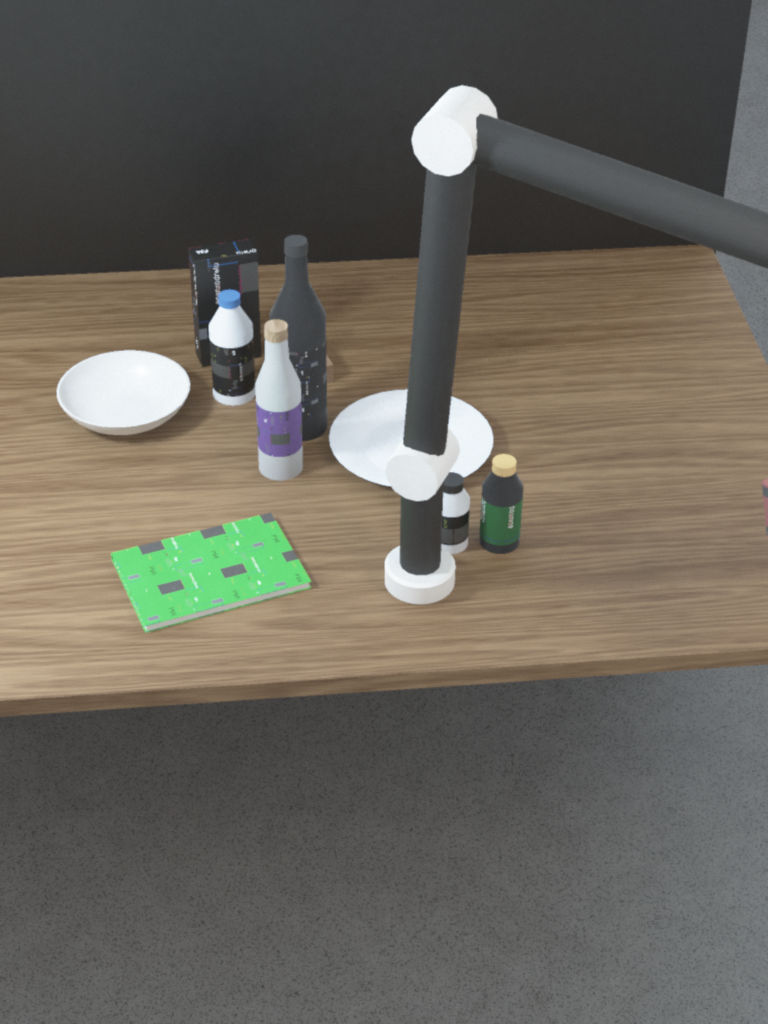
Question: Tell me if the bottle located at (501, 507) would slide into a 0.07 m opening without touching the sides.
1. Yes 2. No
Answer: 1

